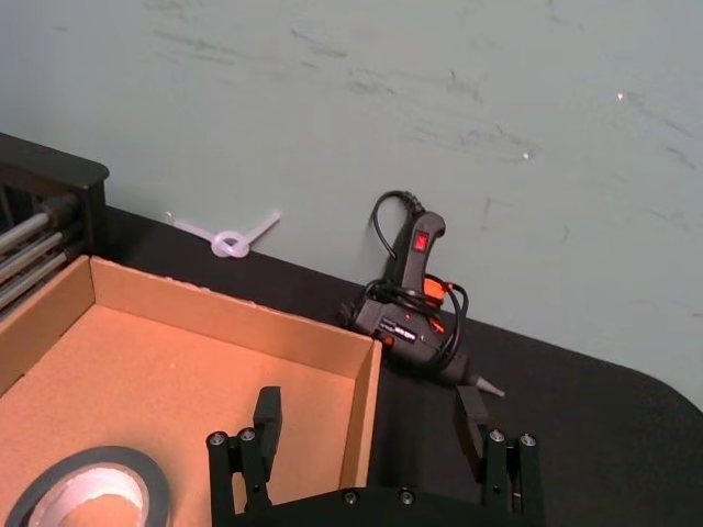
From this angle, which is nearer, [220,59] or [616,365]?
[220,59]

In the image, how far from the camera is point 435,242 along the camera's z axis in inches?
13.34

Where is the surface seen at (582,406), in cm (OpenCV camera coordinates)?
(17.7, 10.6, 33.2)

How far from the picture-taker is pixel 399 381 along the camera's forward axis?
310 mm

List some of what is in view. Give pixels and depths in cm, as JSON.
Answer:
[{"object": "silver tape", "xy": [86, 493], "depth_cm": 20.1}]

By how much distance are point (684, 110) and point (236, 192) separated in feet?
1.01

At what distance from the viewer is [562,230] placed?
1.030ft

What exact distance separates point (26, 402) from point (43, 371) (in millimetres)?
21

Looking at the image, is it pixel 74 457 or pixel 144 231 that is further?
pixel 144 231

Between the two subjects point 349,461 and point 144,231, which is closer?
point 349,461

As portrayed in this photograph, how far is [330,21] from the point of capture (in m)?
0.27

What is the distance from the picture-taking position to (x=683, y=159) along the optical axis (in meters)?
0.27

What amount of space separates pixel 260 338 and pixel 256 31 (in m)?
0.20

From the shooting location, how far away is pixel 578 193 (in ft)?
0.97

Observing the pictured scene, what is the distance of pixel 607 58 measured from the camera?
0.25m

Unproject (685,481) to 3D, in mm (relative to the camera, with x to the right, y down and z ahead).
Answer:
(231, 147, 298)

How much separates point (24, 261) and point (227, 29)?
7.38 inches

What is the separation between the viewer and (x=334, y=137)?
12.07 inches
